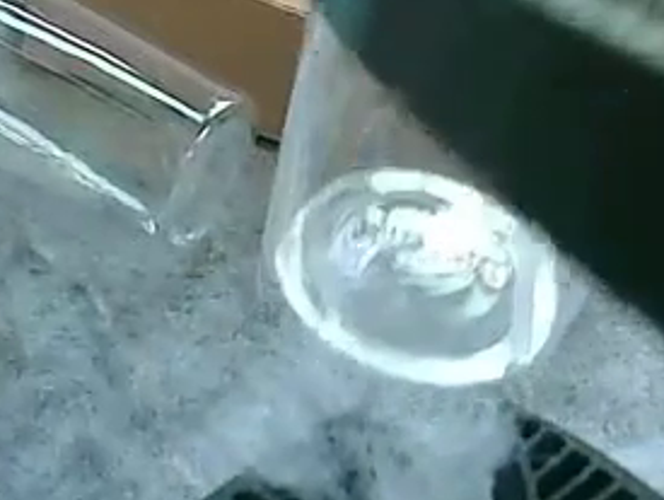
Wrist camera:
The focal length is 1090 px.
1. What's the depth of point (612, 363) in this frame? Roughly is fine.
Approximately 25cm
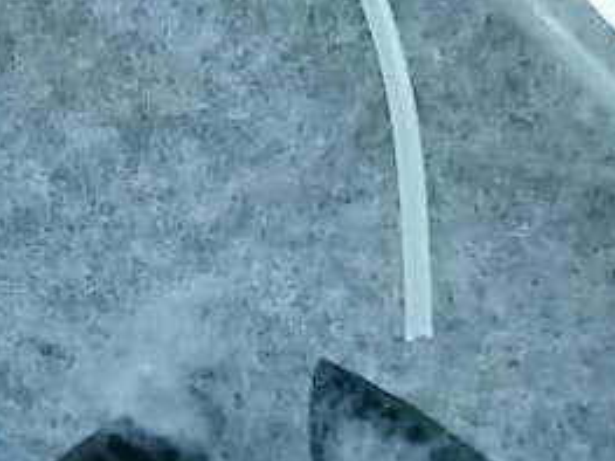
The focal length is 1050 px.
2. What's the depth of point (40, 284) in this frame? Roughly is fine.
Approximately 13cm
